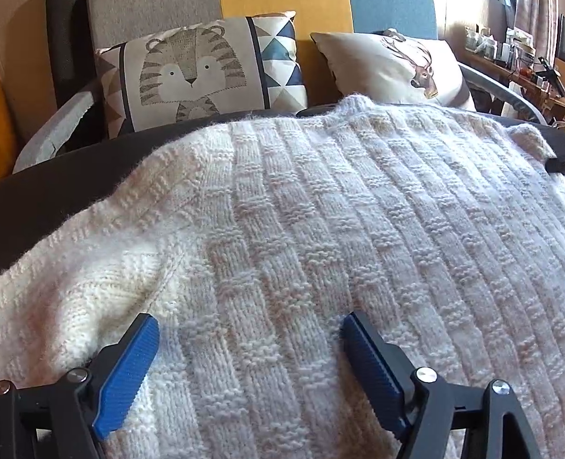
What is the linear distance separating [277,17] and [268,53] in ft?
0.391

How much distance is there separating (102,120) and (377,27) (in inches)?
33.47

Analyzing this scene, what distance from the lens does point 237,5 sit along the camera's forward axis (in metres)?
0.601

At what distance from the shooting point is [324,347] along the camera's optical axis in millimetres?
107

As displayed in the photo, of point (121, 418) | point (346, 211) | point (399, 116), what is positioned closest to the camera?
point (121, 418)

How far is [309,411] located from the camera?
89 millimetres

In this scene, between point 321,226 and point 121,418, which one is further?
point 321,226

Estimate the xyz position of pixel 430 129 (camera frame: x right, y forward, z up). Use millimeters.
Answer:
(142, 239, 94)

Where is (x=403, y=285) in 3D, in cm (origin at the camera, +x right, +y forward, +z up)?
(5.7, 12.7, -2.6)

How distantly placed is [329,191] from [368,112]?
4.69 inches

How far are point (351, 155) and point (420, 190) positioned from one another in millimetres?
58

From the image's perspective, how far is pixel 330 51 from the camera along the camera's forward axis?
2.146 ft

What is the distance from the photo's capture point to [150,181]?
17.2 centimetres

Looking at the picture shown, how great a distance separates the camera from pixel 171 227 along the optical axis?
0.500 ft

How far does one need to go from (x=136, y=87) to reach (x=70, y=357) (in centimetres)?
65.5

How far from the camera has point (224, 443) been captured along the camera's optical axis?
0.262 feet

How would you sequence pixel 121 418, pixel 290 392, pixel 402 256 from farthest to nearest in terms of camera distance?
pixel 402 256
pixel 290 392
pixel 121 418

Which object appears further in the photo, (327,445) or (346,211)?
(346,211)

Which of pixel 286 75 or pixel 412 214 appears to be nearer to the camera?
pixel 412 214

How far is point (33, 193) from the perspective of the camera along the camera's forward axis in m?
0.217

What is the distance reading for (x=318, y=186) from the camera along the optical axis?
176 mm

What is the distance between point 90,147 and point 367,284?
1.036 feet

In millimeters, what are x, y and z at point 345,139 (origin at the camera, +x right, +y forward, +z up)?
(52, 224, 72)
